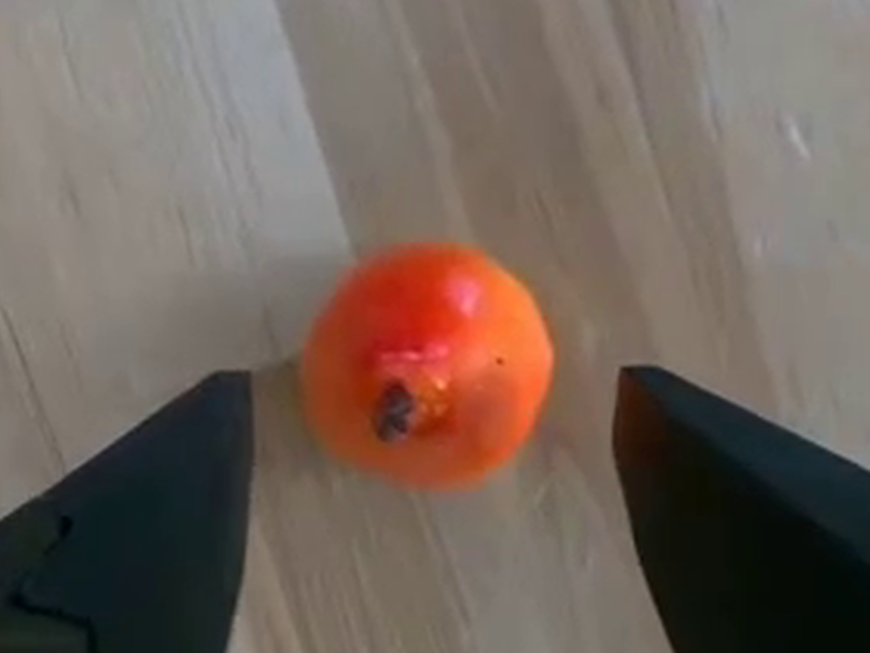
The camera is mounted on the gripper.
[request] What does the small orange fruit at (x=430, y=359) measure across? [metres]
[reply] Around 0.030 metres across.
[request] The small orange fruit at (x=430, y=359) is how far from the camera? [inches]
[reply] It's 4.6 inches away.
